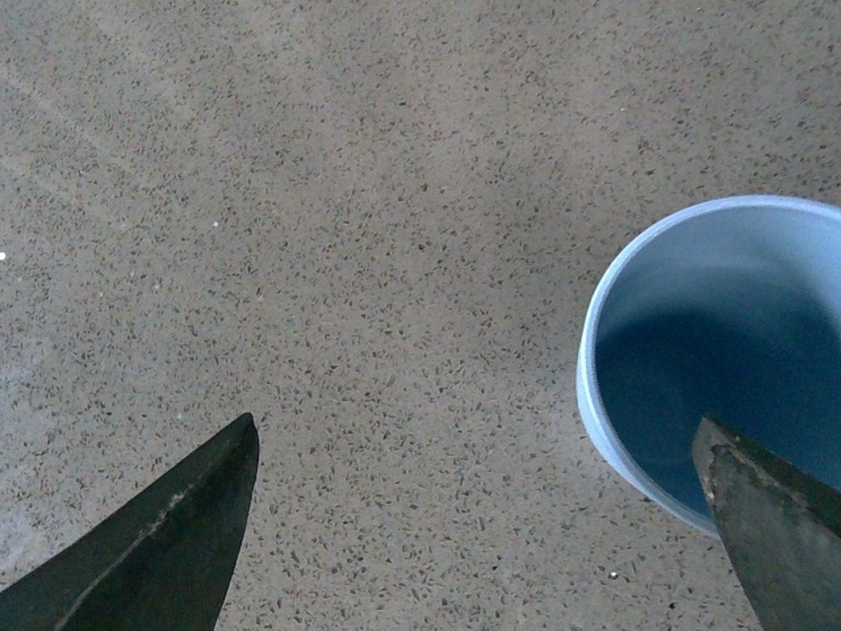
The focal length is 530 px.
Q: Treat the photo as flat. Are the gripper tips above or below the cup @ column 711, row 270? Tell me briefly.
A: The gripper tips appear below the cup @ column 711, row 270 in the photo.
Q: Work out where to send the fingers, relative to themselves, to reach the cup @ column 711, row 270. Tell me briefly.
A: 2.9 inches to the right, 0.3 inches up and 2.3 inches forward.
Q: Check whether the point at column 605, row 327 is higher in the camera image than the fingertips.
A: Yes.
